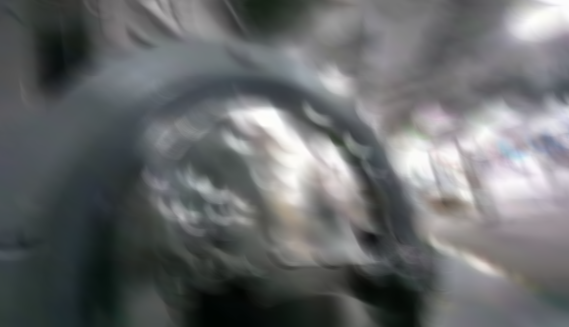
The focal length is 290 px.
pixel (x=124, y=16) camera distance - 48.9 centimeters.
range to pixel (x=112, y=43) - 45.4 centimeters.
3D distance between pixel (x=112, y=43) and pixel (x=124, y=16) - 6.8 centimeters.
